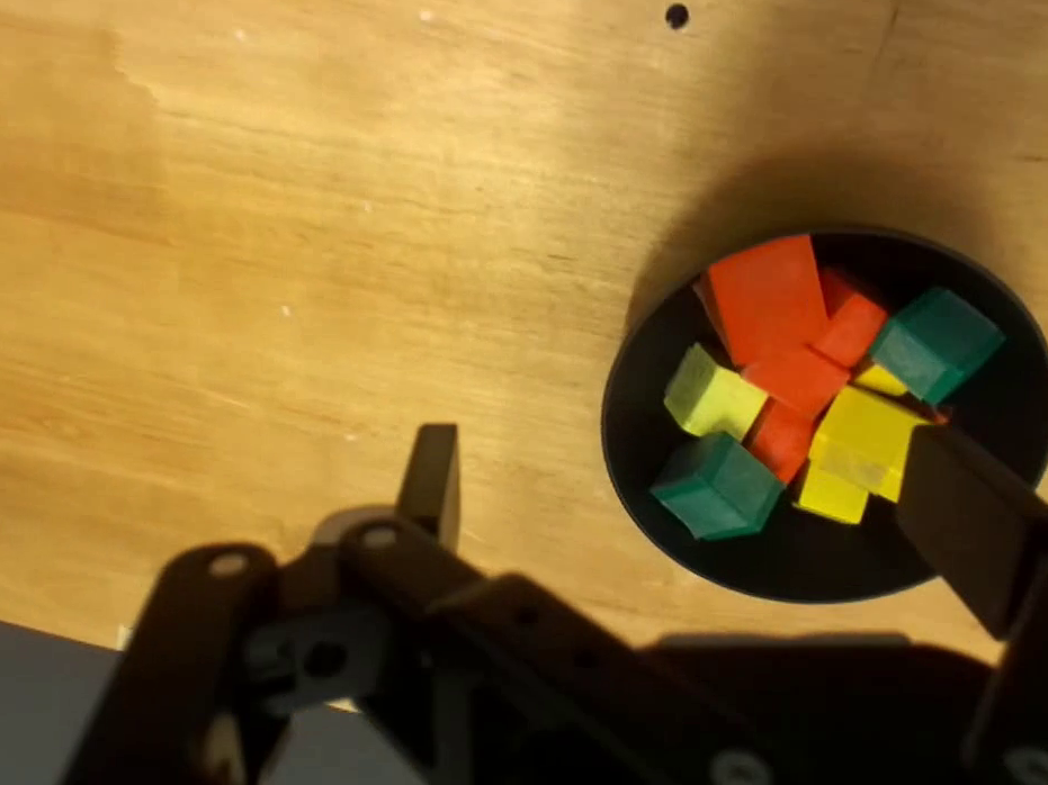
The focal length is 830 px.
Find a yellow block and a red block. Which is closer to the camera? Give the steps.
Yellow block: at (715, 400), depth ≈ 35.9 cm
Red block: at (770, 314), depth ≈ 32.5 cm
Compare the depths: 32.5 < 35.9
Closer to the camera: red block
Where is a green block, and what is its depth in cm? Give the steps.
Location: (715, 488)
Opposite edges: (676, 451), (760, 530)
Span in pixels = √((760 − 676)² + (530 − 451)²) = 115 px
True span ≈ 5.1 cm
Depth = focal length × true span ÷ span in pixels = 830 × 5.1 ÷ 115 = 36.8 cm
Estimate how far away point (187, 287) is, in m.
0.420
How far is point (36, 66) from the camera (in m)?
0.381
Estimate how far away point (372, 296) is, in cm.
40.5
